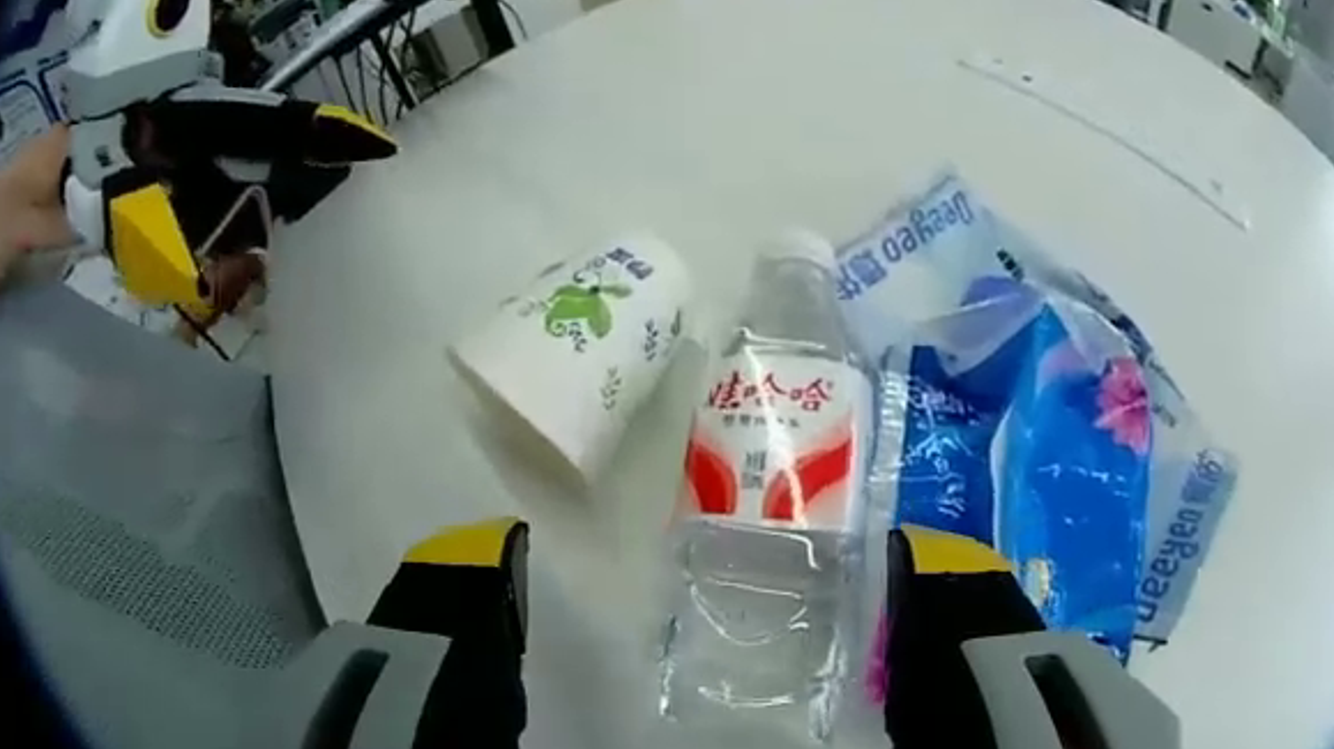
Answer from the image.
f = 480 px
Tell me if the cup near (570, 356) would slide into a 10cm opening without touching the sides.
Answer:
Yes
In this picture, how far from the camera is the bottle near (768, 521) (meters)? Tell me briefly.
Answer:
Looking through the camera, the bottle near (768, 521) is about 0.107m away.
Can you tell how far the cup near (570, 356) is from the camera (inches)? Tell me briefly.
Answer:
In camera coordinates, the cup near (570, 356) has a depth of 5.6in.
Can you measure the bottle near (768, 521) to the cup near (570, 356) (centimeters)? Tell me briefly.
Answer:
The straight-line distance between the bottle near (768, 521) and the cup near (570, 356) is 7.6cm.
